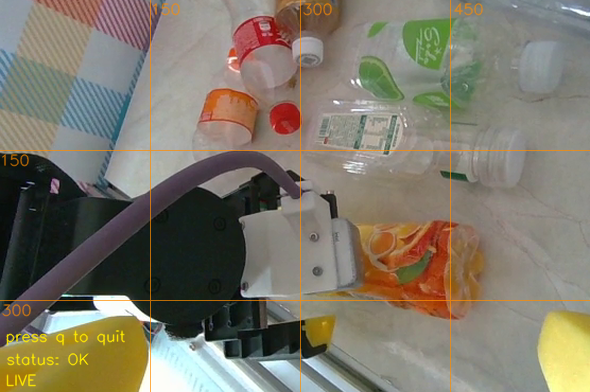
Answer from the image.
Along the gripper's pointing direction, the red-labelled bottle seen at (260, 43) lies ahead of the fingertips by 36.6 cm.
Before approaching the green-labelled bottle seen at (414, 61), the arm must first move 5.4 cm right and 1.6 cm up.
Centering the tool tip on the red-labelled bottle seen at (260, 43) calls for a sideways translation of 7.8 cm left.
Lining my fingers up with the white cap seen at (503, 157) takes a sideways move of 10.2 cm right.
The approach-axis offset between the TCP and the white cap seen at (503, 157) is 16.9 cm.
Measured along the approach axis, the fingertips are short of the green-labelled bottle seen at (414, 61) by 23.5 cm.
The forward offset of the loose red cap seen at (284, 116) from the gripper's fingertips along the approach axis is 31.0 cm.
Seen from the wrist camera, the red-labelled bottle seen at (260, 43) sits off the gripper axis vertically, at 0.9 cm up.
